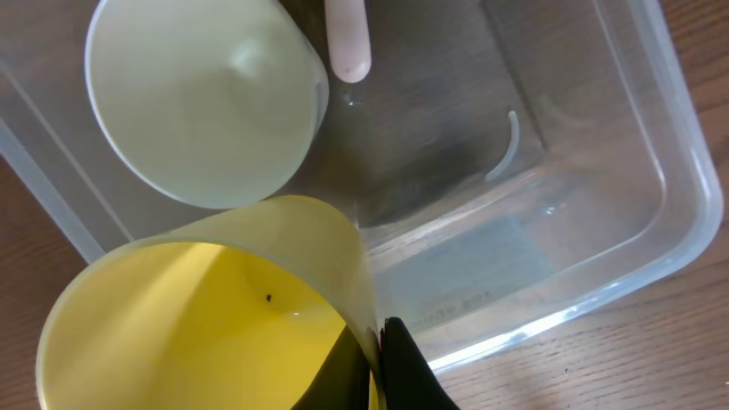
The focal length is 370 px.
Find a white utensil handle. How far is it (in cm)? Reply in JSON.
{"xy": [347, 32], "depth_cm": 18.5}
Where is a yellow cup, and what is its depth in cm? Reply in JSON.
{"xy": [196, 324], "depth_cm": 13.1}
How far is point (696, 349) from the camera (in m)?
0.219
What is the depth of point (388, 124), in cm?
20.0
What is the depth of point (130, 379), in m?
0.107
